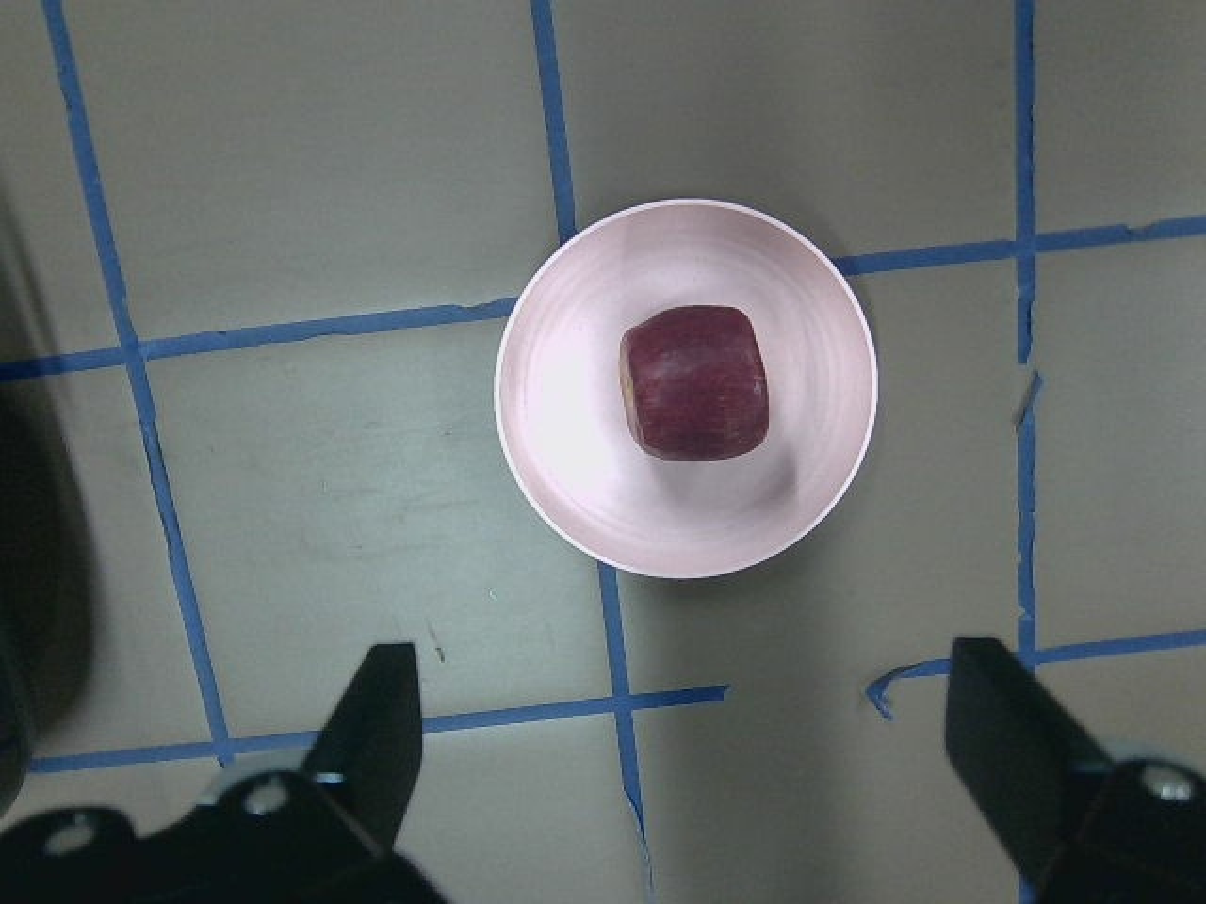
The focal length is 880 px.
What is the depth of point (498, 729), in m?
0.514
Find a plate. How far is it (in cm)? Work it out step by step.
Position in the image: (651, 516)
Opposite edges: (494, 388), (877, 388)
Size in the image = 877 − 494 = 383 px
Physical size ≈ 19.2 cm
Depth = focal length × physical size ÷ size in the image = 880 × 19.2 ÷ 383 = 44.1 cm
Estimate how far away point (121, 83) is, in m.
0.431
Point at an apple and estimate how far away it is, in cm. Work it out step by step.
Position in the image: (692, 377)
Opposite edges: (682, 308), (704, 461)
Size in the image = √((704 − 682)² + (461 − 308)²) = 155 px
Physical size ≈ 7.0 cm
Depth = focal length × physical size ÷ size in the image = 880 × 7.0 ÷ 155 = 39.7 cm
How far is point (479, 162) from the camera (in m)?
0.443
